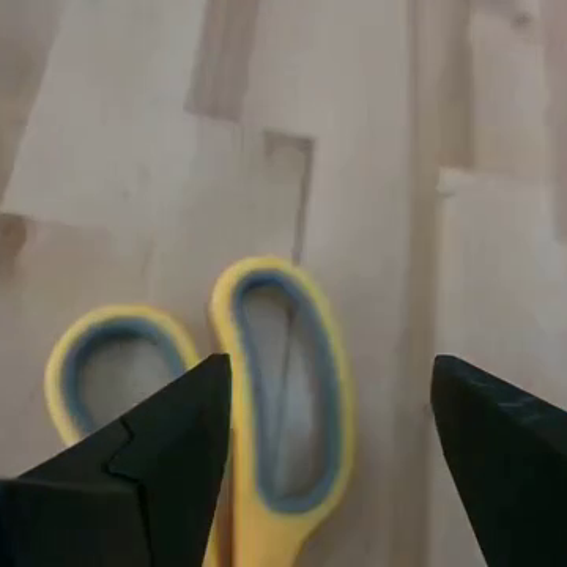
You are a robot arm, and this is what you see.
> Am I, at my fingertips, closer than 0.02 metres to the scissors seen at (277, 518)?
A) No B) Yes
A) No
